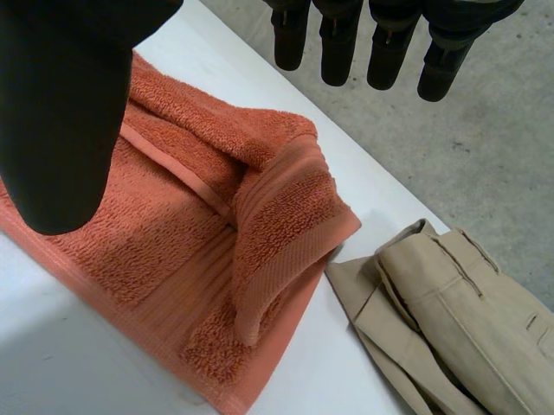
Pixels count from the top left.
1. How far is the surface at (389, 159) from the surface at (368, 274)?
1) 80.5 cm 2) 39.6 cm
2)
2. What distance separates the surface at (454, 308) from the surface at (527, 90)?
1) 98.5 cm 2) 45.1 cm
2)
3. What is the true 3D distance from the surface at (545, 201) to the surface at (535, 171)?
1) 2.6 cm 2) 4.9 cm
2)
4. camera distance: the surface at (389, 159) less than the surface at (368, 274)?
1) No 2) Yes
1)
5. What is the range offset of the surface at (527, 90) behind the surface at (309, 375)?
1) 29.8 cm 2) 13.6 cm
1)
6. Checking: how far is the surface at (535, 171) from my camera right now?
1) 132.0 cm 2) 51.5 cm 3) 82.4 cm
2)
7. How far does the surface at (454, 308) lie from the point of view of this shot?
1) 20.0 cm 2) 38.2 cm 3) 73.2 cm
1)
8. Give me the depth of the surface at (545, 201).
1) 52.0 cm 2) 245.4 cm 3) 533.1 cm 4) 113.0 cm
1)
